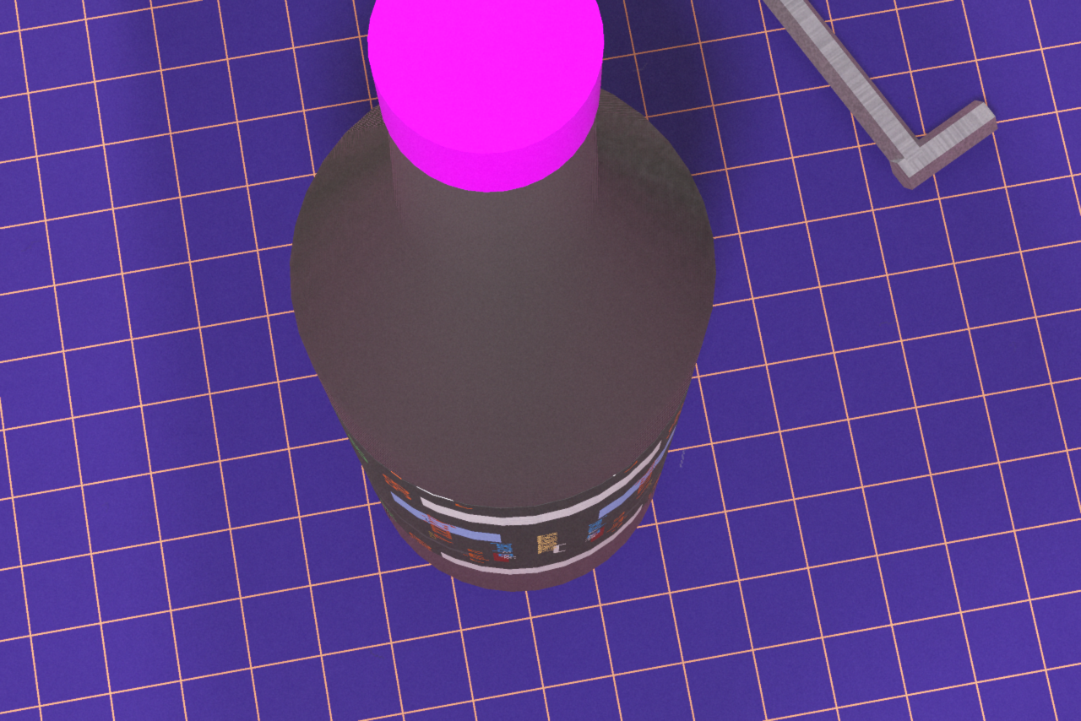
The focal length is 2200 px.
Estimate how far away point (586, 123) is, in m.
0.289
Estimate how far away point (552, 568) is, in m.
0.526
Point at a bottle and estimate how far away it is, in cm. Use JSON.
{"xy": [503, 290], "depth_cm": 34.0}
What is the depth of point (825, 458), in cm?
57.3
